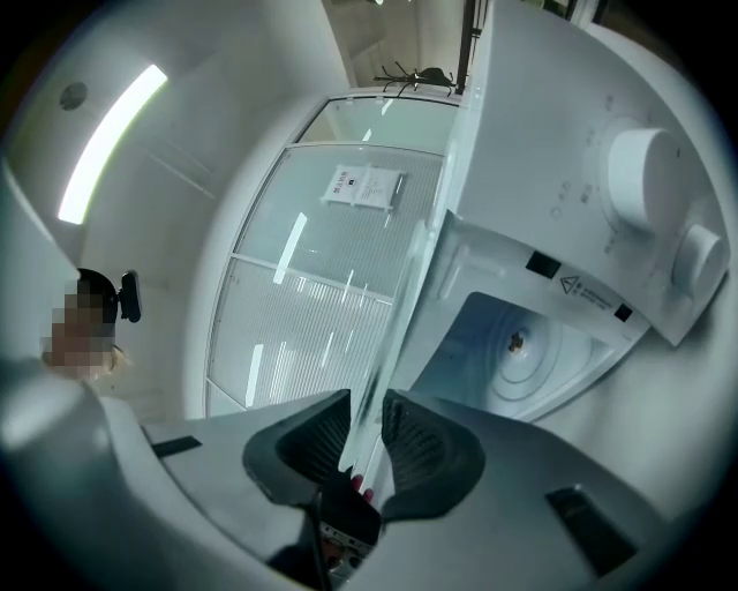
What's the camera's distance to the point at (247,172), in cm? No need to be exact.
124
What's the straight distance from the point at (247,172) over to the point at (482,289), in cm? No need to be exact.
210
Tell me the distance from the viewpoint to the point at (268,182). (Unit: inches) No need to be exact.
46
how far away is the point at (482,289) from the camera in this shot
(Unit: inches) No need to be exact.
4
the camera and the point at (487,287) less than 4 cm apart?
No.
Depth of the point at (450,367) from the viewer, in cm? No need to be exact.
39
